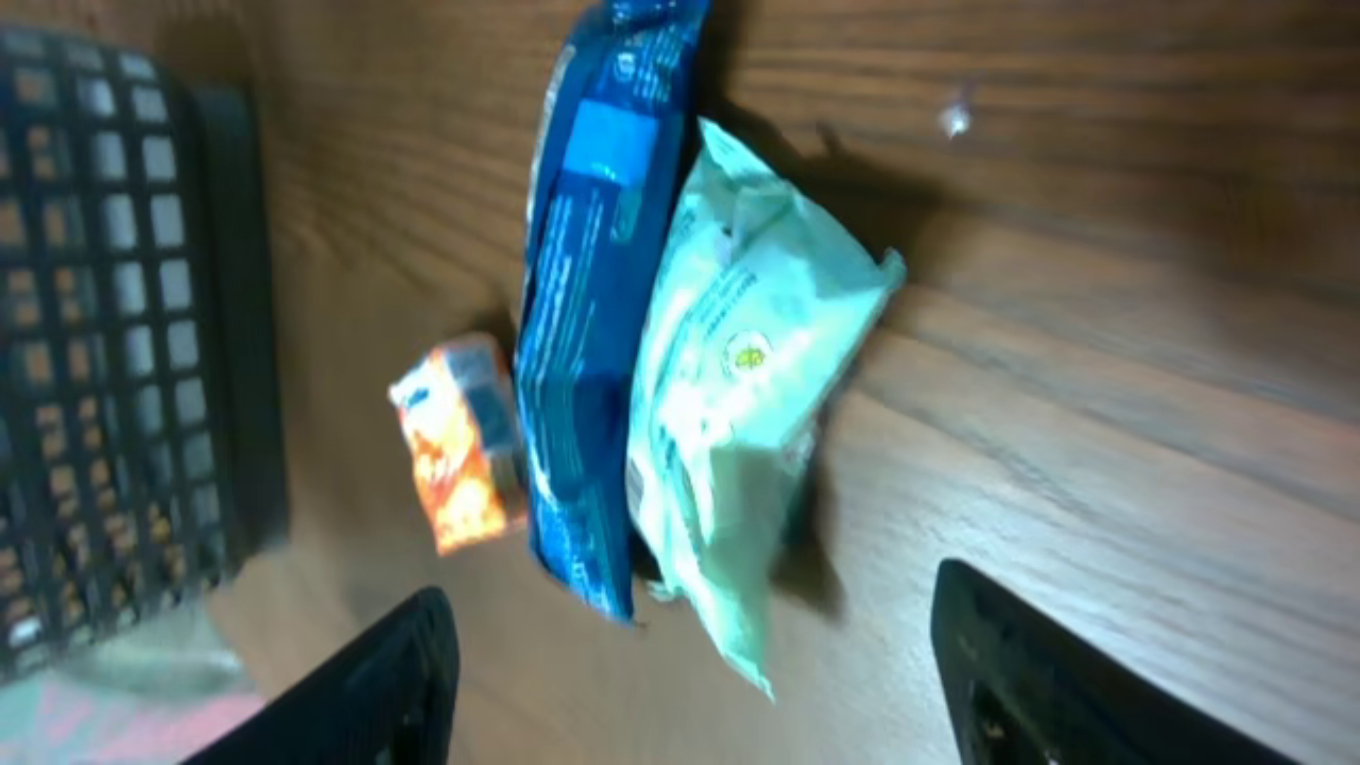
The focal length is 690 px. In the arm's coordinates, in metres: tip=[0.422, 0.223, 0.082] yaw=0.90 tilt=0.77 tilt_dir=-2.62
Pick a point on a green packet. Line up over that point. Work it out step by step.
Green packet: at (772, 290)
Where the gripper would land: (933, 482)
Gap right in the picture: about -0.021 m
Gap up in the picture: about 0.044 m
Picture right, in the arm's axes = (cos(yaw), sin(yaw)) = (cos(0.90), sin(0.90)) = (0.622, 0.783)
Picture up, in the arm's axes = (-sin(yaw), cos(yaw)) = (-0.783, 0.622)
Move = gap right * picture right + gap up * picture up = -0.021 * (0.622, 0.783) + 0.044 * (-0.783, 0.622) = (-0.048, 0.011) m
Target = tip + move = (0.422, 0.223) + (-0.048, 0.011) = (0.374, 0.234) m
Length of the move = sqrt((-0.048)^2 + 0.011^2) = 0.049 m
Lined up before moving (within 0.02 m)? 0.049 >= 0.02, so no
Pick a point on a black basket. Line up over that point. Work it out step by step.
Black basket: at (134, 364)
Where the gripper would land: (933, 482)
Gap right in the picture: about -0.425 m
Gap up in the picture: about -0.008 m, ignoring height (the point only appears above the landing spot because of the viewpoint)
Picture right, in the arm's axes = (cos(yaw), sin(yaw)) = (cos(0.90), sin(0.90)) = (0.622, 0.783)
Picture up, in the arm's axes = (-sin(yaw), cos(yaw)) = (-0.783, 0.622)
Move = gap right * picture right + gap up * picture up = -0.425 * (0.622, 0.783) + (-0.008) * (-0.783, 0.622) = (-0.258, -0.338) m
Target = tip + move = (0.422, 0.223) + (-0.258, -0.338) = (0.164, -0.115) m
Length of the move = sqrt((-0.258)^2 + (-0.338)^2) = 0.425 m
Lined up before moving (within 0.02 m)? 0.425 >= 0.02, so no
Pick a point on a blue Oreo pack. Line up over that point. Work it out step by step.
Blue Oreo pack: at (617, 103)
Where the gripper would land: (933, 482)
Gap right in the picture: about -0.065 m
Gap up in the picture: about 0.087 m
Picture right, in the arm's axes = (cos(yaw), sin(yaw)) = (cos(0.90), sin(0.90)) = (0.622, 0.783)
Picture up, in the arm's axes = (-sin(yaw), cos(yaw)) = (-0.783, 0.622)
Move = gap right * picture right + gap up * picture up = -0.065 * (0.622, 0.783) + 0.087 * (-0.783, 0.622) = (-0.109, 0.003) m
Target = tip + move = (0.422, 0.223) + (-0.109, 0.003) = (0.313, 0.226) m
Length of the move = sqrt((-0.109)^2 + 0.003^2) = 0.109 m
Lined up before moving (within 0.02 m)? 0.109 >= 0.02, so no
